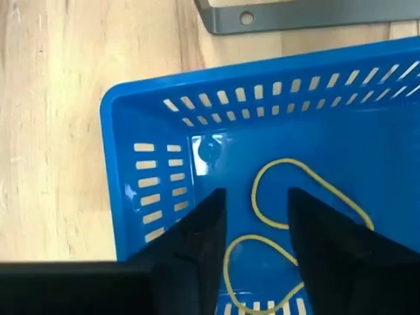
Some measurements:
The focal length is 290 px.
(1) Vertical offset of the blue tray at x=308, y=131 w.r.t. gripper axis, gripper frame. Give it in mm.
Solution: up 16
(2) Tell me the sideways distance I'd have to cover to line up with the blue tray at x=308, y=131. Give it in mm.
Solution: right 26
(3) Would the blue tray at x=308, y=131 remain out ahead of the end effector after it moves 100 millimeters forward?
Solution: Nope
